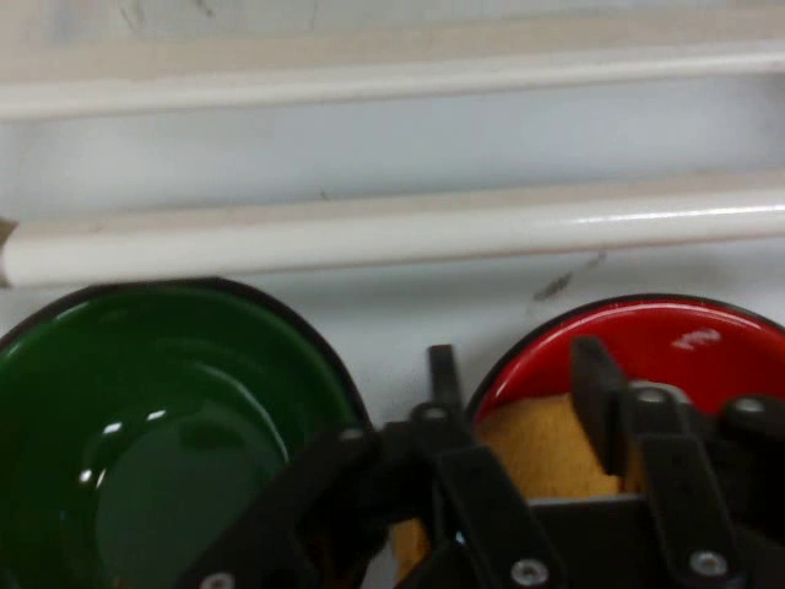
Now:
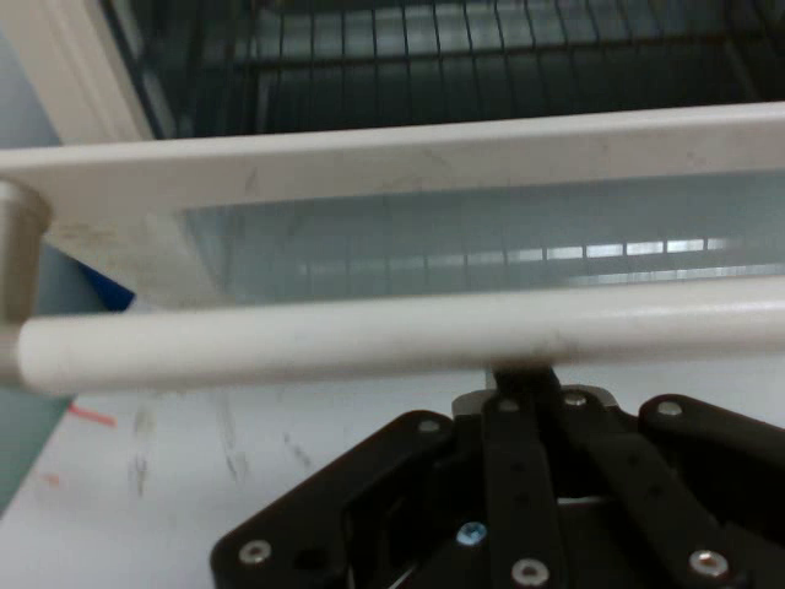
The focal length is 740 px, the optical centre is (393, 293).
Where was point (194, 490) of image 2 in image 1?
[90, 43]
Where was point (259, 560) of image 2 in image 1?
on the gripper
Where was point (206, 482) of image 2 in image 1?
[103, 37]
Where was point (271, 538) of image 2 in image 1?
on the gripper
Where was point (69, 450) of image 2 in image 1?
out of view
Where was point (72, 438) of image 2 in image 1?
out of view
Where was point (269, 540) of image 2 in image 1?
on the gripper
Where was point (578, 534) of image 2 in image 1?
on the gripper
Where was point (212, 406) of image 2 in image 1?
out of view
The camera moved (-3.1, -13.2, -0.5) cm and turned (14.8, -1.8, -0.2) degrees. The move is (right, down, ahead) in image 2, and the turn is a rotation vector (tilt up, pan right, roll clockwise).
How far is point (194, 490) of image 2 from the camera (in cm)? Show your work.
Match in image 1: (90, 43)
Lens distortion: small
With the camera's turn undone = (90, 43) rotated by (-14.8, 1.8, 0.2) degrees = (132, 244)
Shift in y = 244 - 490 = -246 px
Pixels from centre = 244 - 293 = -49 px
Depth = (focal length * move down - pixels from centre * move ahead) / shift = (740 * (-13.2) - (-49) * (-0.5)) / (-246) = (-9768 - 24.5) / (-246) = -9792.5 / (-246) = 39.8 cm
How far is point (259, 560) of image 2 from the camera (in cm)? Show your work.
Match in image 1: it moves with the camera, so can't triangulate
Depth by eye ≈ 10.5 cm
